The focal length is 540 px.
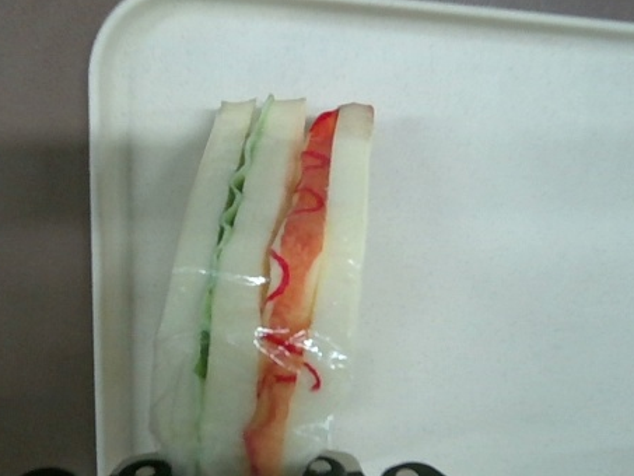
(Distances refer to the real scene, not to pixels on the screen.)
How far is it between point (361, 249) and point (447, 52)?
0.336 feet

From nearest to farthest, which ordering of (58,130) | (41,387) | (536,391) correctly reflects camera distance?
(58,130) → (41,387) → (536,391)

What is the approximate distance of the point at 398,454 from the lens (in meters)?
0.237

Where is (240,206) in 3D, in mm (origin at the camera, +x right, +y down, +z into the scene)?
(-19, -8, 136)

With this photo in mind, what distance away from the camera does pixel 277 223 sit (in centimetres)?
13.4

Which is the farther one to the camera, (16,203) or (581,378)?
(581,378)

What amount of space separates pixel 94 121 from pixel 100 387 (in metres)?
0.102

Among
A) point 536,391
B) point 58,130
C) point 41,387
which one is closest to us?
point 58,130

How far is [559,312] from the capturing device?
0.229m

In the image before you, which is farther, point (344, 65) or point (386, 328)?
point (386, 328)

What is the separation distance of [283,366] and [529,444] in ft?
0.562

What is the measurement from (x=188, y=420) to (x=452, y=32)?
0.162 metres

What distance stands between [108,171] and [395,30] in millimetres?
117

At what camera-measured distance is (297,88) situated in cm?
19.7

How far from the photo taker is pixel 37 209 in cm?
19.8

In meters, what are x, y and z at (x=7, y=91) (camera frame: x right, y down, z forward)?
(-0.108, -0.051, 0.187)

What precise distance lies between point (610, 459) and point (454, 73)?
0.192 m

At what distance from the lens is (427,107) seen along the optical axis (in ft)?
0.667

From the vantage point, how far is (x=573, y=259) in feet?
0.735

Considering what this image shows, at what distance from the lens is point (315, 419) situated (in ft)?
0.389

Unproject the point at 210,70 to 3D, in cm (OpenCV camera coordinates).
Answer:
(-3.8, -6.0, 19.2)

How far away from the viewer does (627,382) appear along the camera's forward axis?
0.245m

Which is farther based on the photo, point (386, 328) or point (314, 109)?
point (386, 328)
